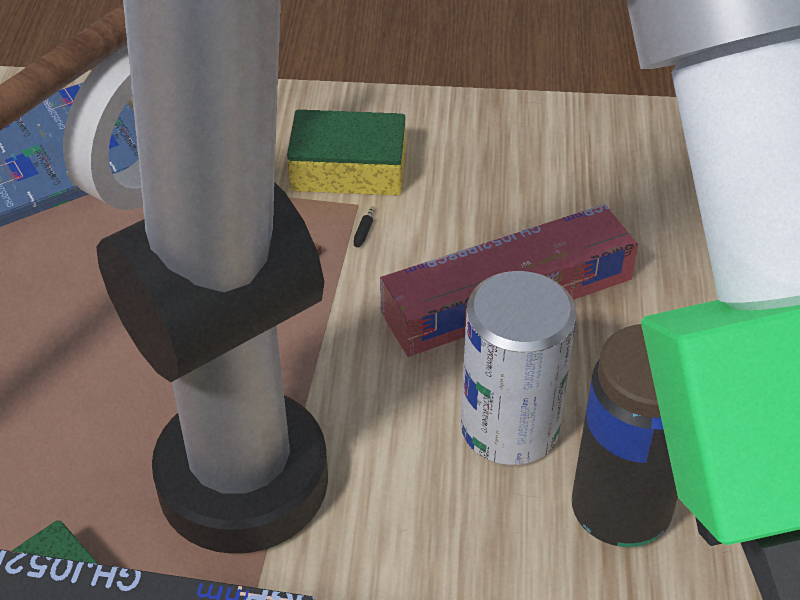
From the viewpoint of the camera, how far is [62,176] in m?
1.014

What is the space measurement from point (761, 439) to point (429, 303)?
0.547m

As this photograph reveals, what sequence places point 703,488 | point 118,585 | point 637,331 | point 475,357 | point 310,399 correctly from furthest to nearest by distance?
point 310,399
point 475,357
point 637,331
point 118,585
point 703,488

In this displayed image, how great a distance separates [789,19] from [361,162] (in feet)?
2.208

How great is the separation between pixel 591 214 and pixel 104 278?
39.7cm

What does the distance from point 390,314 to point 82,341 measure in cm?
22.0

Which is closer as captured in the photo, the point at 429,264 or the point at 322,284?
the point at 322,284

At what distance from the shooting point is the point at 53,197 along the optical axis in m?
1.001

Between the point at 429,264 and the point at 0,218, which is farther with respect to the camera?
the point at 0,218

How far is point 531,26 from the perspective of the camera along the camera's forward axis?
2.226m

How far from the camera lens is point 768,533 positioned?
13.73 inches

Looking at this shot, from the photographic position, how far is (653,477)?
73.8cm

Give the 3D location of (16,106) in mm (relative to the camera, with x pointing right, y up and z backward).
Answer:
(-221, 111, -738)

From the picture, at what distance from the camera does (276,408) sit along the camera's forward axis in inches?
29.53

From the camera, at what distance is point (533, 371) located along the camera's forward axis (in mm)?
767

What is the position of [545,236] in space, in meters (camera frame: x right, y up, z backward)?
(0.106, 0.046, -0.932)

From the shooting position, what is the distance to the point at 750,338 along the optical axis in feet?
1.129

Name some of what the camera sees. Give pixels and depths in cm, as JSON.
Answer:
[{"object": "plug", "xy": [363, 228], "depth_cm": 98.0}, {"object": "sponge", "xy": [347, 152], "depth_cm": 99.5}]
